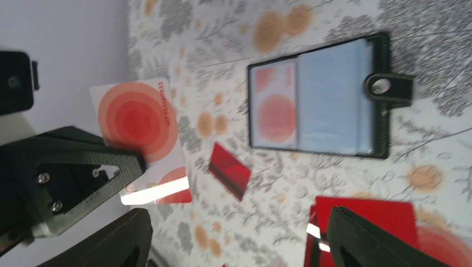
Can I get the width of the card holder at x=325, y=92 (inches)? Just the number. 4.0
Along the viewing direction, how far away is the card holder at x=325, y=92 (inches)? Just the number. 8.7
